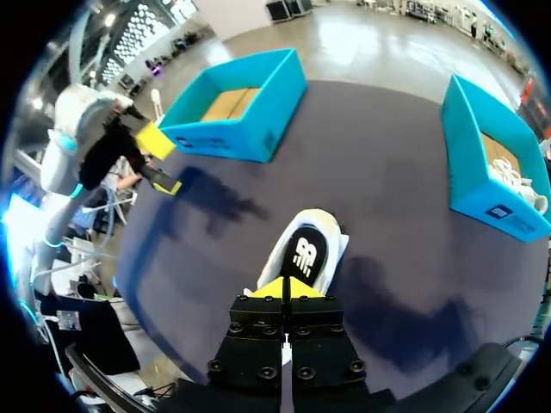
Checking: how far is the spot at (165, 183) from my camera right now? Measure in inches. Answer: It's about 8.5 in away.
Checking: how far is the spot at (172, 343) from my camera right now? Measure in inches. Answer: It's about 13.1 in away.
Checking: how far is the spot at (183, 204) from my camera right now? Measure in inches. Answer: It's about 17.6 in away.
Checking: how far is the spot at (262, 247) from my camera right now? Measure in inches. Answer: It's about 13.6 in away.
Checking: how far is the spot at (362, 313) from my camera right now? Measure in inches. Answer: It's about 10.2 in away.
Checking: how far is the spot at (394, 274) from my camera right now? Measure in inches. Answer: It's about 10.3 in away.
